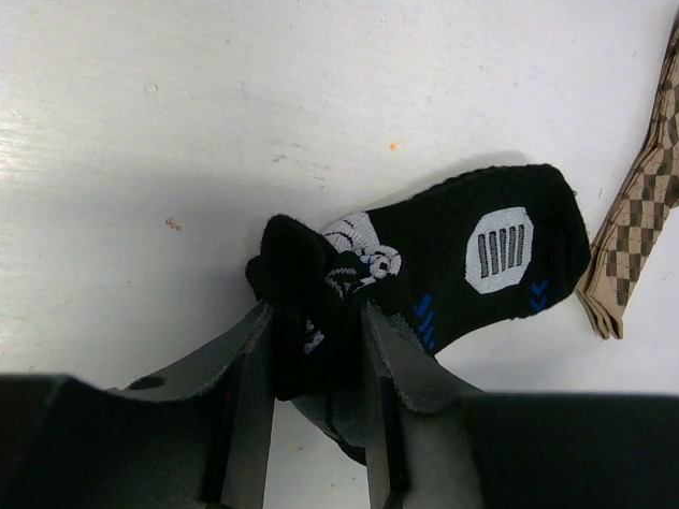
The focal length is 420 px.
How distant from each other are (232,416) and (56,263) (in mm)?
90

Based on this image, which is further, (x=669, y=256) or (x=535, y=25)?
(x=669, y=256)

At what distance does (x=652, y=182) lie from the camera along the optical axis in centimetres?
35.1

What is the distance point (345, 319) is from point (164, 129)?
89mm

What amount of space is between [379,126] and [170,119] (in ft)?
0.305

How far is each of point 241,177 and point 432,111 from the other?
108 millimetres

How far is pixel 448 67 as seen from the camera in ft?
0.706

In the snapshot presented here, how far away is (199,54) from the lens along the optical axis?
14.6cm

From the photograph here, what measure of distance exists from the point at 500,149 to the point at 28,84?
0.733 ft

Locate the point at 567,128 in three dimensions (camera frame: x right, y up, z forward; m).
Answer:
(0.156, 0.086, 0.286)

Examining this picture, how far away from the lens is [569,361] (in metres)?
0.327

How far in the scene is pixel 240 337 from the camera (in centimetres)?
10.3

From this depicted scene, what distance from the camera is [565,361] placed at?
0.324 metres

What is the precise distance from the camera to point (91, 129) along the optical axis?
0.131m

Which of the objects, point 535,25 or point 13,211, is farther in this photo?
point 535,25

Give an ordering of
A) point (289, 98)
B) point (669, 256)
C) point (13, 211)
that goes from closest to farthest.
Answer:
point (13, 211)
point (289, 98)
point (669, 256)

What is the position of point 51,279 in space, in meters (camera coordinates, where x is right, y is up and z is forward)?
(-0.090, -0.008, 0.130)

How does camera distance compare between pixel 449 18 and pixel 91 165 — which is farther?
pixel 449 18

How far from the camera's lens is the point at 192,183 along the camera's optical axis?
15.1cm

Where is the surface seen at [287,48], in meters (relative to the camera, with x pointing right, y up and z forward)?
(-0.021, 0.081, 0.165)

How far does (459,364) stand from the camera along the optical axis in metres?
0.249

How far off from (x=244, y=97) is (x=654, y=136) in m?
0.357

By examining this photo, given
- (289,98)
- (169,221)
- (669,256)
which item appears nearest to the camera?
(169,221)
